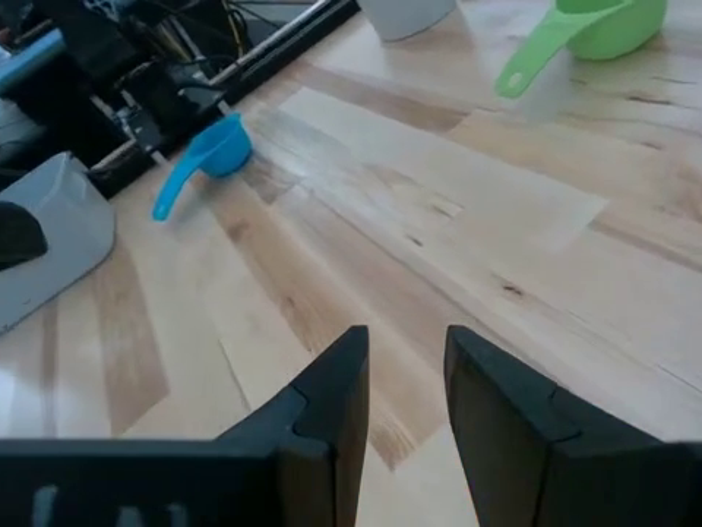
Answer: to be horizontally centred in the photo, the light blue cup seen at column 220, row 148 moves right.
Increasing the gripper's distance from the green cup seen at column 603, row 28 requires a lateral move to the left.
In image terms, the vertical direction the light blue cup seen at column 220, row 148 must move to reach the green cup seen at column 603, row 28 is up.
Pushing the light blue cup seen at column 220, row 148 to the green cup seen at column 603, row 28 moves it, in depth from the camera, closer
